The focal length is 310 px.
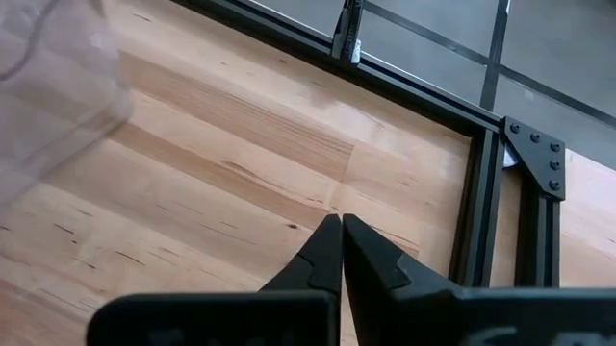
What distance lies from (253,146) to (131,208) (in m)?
0.10

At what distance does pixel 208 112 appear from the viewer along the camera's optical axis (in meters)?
0.25

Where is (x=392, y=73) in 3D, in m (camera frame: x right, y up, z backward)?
(0.072, 0.094, -0.293)

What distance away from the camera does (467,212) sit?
0.850ft

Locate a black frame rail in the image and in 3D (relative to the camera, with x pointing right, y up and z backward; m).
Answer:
[481, 192], at (0.139, -0.016, -0.262)

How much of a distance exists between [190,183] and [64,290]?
0.313ft

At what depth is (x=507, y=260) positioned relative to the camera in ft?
0.81

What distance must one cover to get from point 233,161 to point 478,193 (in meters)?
0.20

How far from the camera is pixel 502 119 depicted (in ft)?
0.98

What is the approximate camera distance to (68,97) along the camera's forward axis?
0.23 meters

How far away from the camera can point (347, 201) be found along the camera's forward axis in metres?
0.25

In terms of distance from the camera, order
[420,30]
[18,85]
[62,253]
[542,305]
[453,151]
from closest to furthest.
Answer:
[542,305] → [62,253] → [18,85] → [453,151] → [420,30]

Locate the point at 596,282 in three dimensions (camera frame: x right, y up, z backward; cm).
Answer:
(24.4, -9.4, -27.0)

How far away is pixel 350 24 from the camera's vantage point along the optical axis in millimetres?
298

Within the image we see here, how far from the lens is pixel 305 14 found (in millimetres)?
311

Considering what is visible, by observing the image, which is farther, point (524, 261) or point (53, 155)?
point (524, 261)

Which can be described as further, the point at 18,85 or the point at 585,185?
the point at 585,185

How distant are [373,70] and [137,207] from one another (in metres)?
0.22
